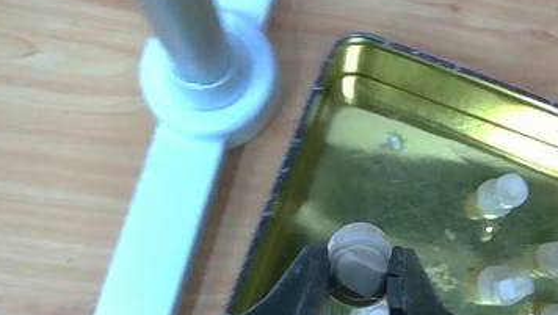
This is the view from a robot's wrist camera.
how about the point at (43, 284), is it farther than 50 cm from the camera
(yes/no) no
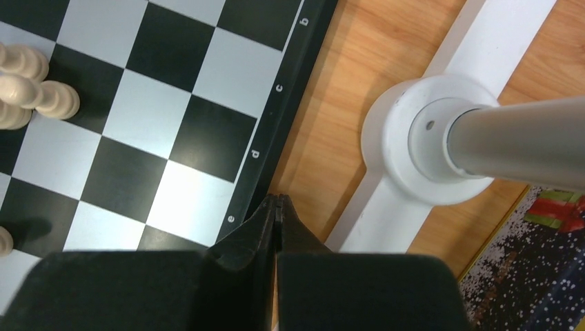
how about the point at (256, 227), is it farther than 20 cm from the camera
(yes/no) no
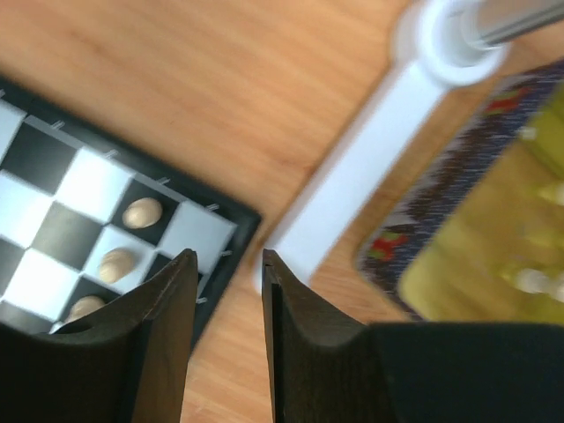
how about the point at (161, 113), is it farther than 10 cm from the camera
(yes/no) yes
